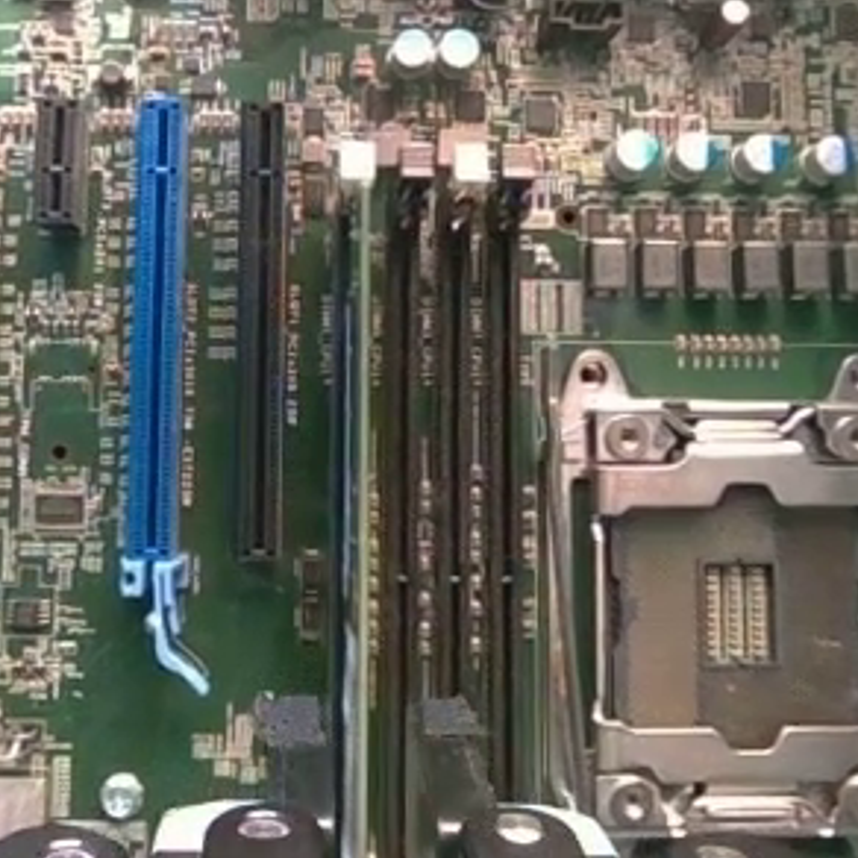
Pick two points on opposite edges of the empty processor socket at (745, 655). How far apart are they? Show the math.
True span ≈ 8.0 cm
Edge pixels: (719, 399), (762, 811)
Span in pixels = sqrt((762 - 719)^2 + (811 - 399)^2) = 414 px
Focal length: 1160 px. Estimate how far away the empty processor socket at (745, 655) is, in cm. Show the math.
Depth = focal length * true span / span in pixels = 1160 * 8.0 / 414 = 22.4 cm
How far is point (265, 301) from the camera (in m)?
0.231
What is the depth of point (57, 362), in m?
0.235
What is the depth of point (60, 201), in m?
0.229
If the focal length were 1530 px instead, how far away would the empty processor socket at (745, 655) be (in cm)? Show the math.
Depth = focal length * true span / span in pixels = 1530 * 8.0 / 414 = 29.6 cm
